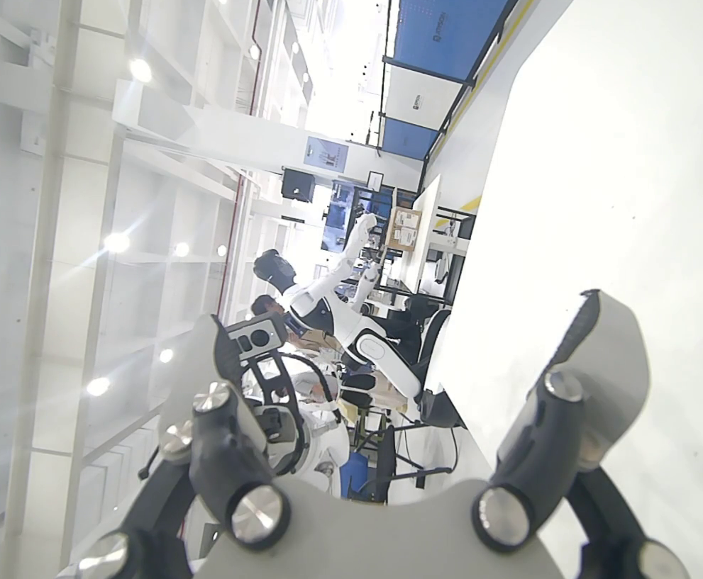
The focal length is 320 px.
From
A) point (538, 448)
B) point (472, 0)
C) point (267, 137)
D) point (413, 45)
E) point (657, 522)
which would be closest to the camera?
point (538, 448)

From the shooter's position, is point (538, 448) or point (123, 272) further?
point (123, 272)

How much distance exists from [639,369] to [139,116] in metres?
4.34

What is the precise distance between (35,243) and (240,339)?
4227mm

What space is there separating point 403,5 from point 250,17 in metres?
2.61

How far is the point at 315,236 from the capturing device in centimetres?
555.8

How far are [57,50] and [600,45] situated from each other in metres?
4.39

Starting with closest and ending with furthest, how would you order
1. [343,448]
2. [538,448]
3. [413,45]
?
[538,448] < [343,448] < [413,45]

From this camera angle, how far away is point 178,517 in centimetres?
8.3

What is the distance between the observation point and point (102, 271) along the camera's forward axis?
3.79m

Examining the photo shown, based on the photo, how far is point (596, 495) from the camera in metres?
0.07

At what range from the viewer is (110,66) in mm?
3366

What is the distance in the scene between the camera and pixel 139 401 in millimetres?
4671

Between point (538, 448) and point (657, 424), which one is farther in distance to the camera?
point (657, 424)

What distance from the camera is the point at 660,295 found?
17.0 cm

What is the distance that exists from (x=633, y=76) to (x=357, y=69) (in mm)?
5884

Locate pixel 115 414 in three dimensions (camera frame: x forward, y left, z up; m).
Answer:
(4.422, 2.776, -1.528)

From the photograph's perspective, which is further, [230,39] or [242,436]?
[230,39]

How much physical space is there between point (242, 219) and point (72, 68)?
2.30m

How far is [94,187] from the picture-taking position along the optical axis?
3.61m

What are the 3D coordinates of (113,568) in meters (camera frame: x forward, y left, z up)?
(0.070, 0.045, -0.054)

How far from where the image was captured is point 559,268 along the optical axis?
0.29 metres

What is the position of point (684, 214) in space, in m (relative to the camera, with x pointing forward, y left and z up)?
(0.162, -0.208, 0.047)
